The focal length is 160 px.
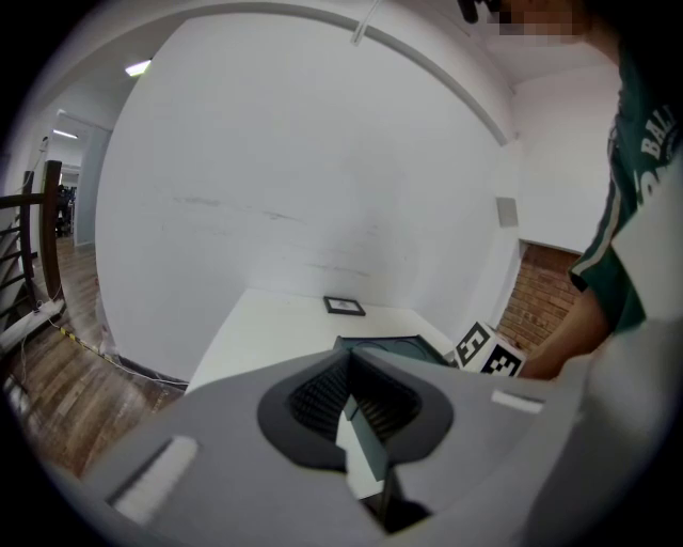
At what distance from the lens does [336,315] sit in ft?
1.850

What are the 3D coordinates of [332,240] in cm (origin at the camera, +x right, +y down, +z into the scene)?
(-3.9, -12.0, 60.7)

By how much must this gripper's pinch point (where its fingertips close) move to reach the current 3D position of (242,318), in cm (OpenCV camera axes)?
(-28.1, 7.4, 27.9)

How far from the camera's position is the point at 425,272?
77.6 cm

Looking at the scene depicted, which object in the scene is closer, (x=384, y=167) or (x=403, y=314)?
(x=384, y=167)

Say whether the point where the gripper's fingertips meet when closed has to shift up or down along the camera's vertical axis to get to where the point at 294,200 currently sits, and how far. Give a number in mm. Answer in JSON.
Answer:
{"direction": "up", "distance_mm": 308}

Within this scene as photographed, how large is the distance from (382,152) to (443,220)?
447 millimetres

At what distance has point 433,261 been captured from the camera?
2.529 ft

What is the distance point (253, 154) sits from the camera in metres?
0.441

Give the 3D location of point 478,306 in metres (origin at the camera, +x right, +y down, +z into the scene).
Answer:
(1.053, 0.263, 1.017)

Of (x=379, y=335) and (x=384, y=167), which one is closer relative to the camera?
(x=379, y=335)

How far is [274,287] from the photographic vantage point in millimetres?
598

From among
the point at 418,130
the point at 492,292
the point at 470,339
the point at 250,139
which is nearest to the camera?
the point at 470,339

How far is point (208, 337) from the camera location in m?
0.569

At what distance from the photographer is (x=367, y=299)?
0.724 meters

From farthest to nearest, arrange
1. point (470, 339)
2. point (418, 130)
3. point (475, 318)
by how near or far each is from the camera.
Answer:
1. point (475, 318)
2. point (418, 130)
3. point (470, 339)

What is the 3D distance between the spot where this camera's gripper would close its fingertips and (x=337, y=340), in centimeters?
22.4

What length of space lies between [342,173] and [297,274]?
41.6cm

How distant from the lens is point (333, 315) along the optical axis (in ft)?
1.830

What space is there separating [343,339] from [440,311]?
2.761 ft

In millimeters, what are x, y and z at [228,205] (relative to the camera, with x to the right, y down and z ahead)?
(-397, -233, 470)

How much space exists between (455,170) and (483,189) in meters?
0.307

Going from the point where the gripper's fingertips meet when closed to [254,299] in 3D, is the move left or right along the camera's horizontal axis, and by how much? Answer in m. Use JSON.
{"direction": "left", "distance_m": 0.307}

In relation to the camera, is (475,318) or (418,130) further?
(475,318)

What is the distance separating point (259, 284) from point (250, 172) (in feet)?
1.346

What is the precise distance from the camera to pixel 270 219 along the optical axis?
1.724 ft

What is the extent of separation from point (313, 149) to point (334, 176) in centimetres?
12.9
